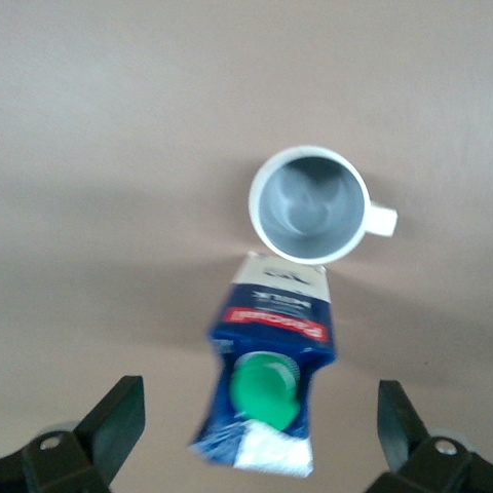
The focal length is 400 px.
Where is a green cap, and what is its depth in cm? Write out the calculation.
Location: (264, 379)
Opposite edges: (264, 352), (264, 422)
Size in the image = 422 - 352 = 70 px
Physical size ~ 3.5 cm
Distance from the camera = focal length * physical size / size in the image = 400 * 3.5 / 70 = 20.0 cm
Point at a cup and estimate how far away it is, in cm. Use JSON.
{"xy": [311, 210], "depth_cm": 37.1}
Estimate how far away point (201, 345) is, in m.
0.409
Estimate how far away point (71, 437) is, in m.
0.108
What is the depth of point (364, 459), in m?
0.428
